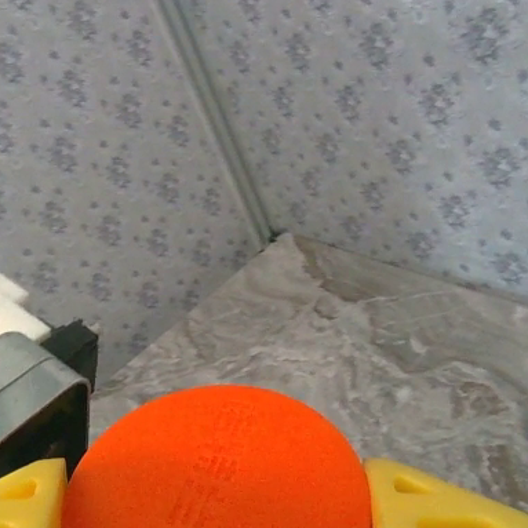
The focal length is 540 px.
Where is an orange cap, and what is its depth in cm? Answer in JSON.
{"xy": [219, 503], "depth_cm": 7.7}
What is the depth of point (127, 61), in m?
0.746
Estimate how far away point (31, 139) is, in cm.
70.5
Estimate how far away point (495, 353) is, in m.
0.562
